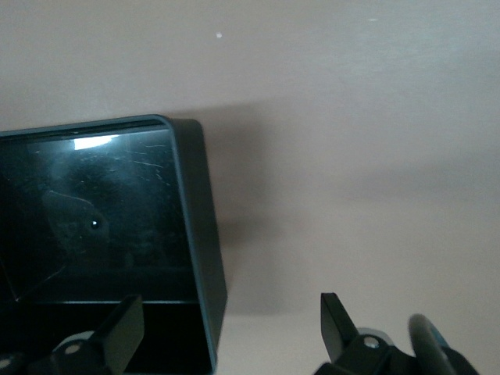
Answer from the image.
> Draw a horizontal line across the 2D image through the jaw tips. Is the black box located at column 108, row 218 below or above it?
above
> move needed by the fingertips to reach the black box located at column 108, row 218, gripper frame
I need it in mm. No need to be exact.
left: 153 mm, up: 4 mm, forward: 187 mm
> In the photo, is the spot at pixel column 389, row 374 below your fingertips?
yes
